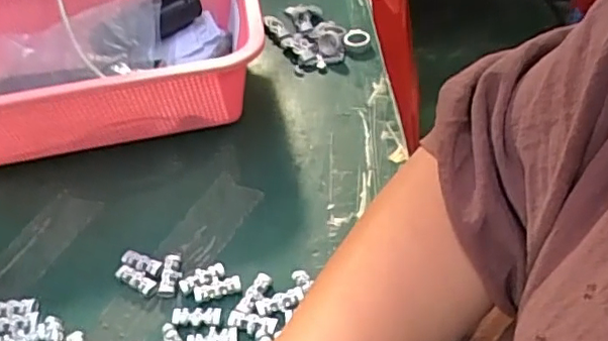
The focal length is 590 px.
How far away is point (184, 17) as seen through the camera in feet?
1.882

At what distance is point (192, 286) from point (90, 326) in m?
0.068

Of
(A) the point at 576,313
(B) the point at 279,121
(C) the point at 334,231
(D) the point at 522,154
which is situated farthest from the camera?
(B) the point at 279,121

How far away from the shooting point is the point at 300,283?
0.371m

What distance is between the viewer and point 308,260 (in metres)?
0.391

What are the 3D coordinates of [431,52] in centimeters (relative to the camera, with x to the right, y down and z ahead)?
(42.0, -38.5, 193.9)

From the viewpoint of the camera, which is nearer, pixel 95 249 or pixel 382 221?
pixel 382 221

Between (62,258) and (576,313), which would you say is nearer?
(576,313)

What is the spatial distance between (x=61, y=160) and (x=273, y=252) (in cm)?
21.5

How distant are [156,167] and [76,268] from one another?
10.5cm

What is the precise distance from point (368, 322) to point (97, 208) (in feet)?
0.856

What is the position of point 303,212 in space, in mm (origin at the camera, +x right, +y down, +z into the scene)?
(0, 30, 427)

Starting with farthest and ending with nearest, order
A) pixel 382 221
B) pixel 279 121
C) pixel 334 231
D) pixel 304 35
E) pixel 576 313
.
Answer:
pixel 304 35 > pixel 279 121 > pixel 334 231 > pixel 382 221 > pixel 576 313

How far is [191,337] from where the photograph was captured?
0.351 meters

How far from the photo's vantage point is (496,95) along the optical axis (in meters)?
0.306

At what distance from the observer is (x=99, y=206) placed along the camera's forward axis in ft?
1.491

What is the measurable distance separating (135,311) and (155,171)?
0.133 metres

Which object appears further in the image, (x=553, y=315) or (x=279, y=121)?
(x=279, y=121)

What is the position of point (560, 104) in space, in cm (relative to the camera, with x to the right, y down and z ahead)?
(11.5, -3.0, 26.4)

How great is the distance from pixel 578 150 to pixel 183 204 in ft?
0.948

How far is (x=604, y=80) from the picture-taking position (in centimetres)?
22.3

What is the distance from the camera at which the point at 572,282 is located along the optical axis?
0.736ft

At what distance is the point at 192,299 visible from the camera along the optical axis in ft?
1.231
